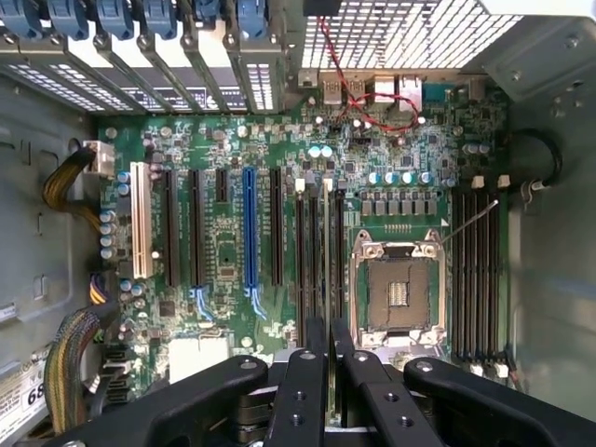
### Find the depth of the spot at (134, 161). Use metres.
0.284 m

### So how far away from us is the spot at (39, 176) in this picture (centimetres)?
22.7 cm

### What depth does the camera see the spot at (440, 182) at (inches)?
11.6 in

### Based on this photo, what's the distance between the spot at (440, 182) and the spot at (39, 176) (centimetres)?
28.5 cm

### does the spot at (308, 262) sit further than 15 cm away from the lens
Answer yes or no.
yes

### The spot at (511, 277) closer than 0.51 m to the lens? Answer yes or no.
yes

